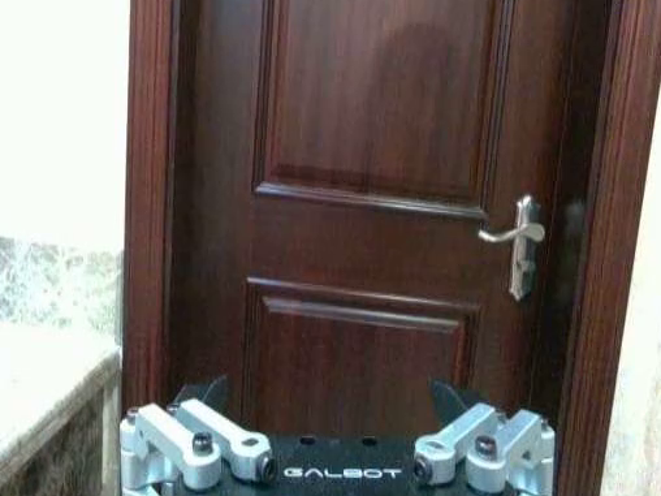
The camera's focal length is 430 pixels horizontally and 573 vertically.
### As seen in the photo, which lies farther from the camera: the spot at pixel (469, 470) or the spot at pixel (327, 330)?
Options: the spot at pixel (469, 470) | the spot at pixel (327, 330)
the spot at pixel (327, 330)

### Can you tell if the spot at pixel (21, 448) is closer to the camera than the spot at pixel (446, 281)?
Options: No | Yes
Yes

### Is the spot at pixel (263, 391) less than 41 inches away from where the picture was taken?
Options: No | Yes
Yes

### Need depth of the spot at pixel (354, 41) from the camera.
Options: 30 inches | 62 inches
30 inches

